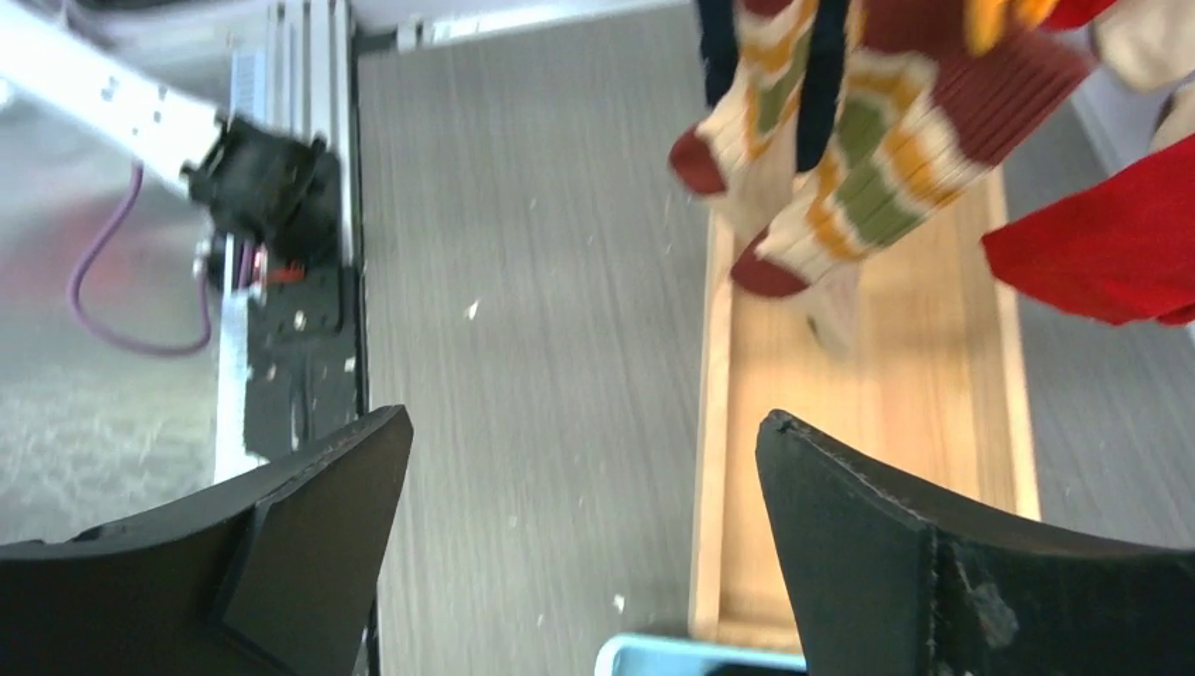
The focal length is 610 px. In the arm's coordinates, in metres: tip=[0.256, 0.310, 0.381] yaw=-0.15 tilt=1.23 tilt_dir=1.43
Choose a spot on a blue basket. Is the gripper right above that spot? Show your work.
Blue basket: pixel (653, 648)
Spot straight below the gripper: (598, 525)
Error right in the image ~ 0.036 m
Error up in the image ~ -0.083 m
Image right, in the arm's axes = (cos(yaw), sin(yaw)) = (cos(-0.15), sin(-0.15)) = (0.989, -0.149)
Image up, in the arm's axes = (-sin(yaw), cos(yaw)) = (0.149, 0.989)
Move = error right * image right + error up * image up = 0.036 * (0.989, -0.149) + (-0.083) * (0.149, 0.989) = (0.023, -0.087) m
Target = tip + move = (0.256, 0.310) + (0.023, -0.087) = (0.279, 0.223) m
Distance to move = sqrt(0.023**2 + (-0.087)**2) = 0.090 m
Lined up (within 0.02 m)? 0.090 >= 0.02, so no
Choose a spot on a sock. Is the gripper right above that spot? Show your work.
Sock: pixel (943, 106)
Spot straight below the gripper: (598, 525)
Error right in the image ~ 0.112 m
Error up in the image ~ 0.099 m
Image right, in the arm's axes = (cos(yaw), sin(yaw)) = (cos(-0.15), sin(-0.15)) = (0.989, -0.149)
Image up, in the arm's axes = (-sin(yaw), cos(yaw)) = (0.149, 0.989)
Move = error right * image right + error up * image up = 0.112 * (0.989, -0.149) + 0.099 * (0.149, 0.989) = (0.126, 0.081) m
Target = tip + move = (0.256, 0.310) + (0.126, 0.081) = (0.382, 0.391) m
Distance to move = sqrt(0.126**2 + 0.081**2) = 0.150 m
Lined up (within 0.02 m)? 0.150 >= 0.02, so no
